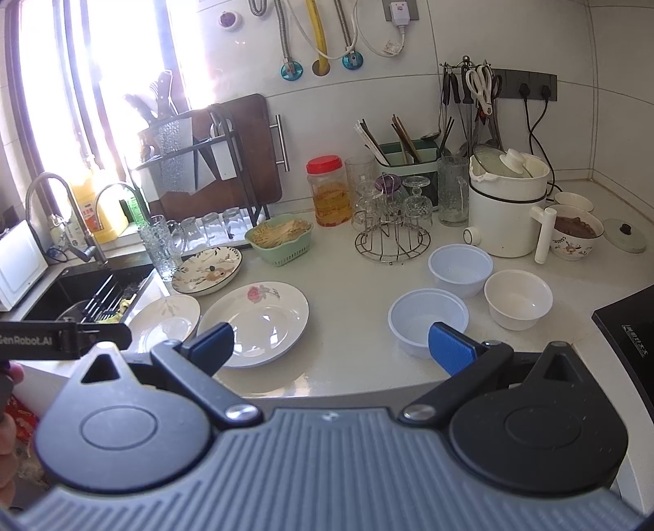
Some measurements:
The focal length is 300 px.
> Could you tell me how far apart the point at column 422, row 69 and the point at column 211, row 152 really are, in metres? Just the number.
0.57
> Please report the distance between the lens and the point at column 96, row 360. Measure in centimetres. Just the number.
6
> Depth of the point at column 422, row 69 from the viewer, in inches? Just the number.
26
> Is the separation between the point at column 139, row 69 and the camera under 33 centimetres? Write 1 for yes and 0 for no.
0
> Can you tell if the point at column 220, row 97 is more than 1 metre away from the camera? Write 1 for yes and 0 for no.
0
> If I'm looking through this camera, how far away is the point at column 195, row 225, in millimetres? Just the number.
790
